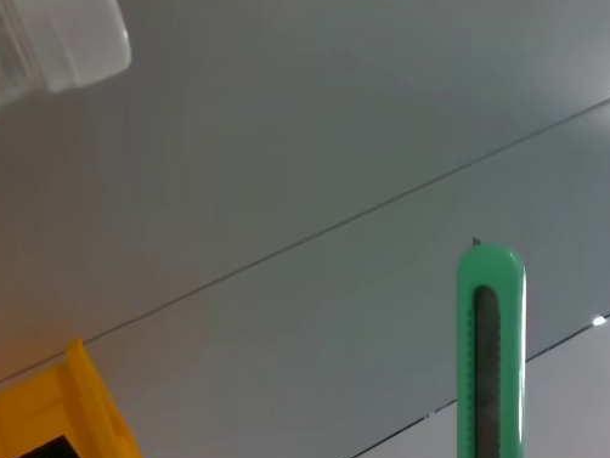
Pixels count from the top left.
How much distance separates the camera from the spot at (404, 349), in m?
Approximately 0.782 m
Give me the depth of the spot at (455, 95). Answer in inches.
Approximately 22.1 in
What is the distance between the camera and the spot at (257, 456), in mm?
Approximately 777 mm
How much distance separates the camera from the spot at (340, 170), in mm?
Approximately 553 mm
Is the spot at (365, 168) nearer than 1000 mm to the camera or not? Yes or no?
Yes
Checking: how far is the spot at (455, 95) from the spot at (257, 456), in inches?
Approximately 17.1 in
